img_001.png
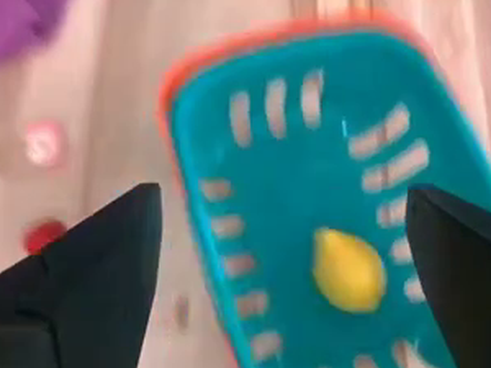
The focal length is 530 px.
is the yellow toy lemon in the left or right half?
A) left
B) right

B

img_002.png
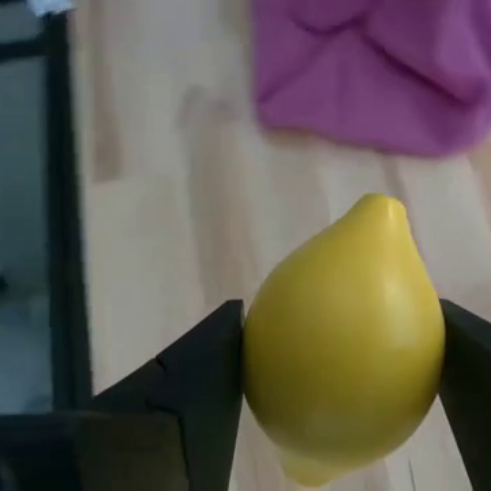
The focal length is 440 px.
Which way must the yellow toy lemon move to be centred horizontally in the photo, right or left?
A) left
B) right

A

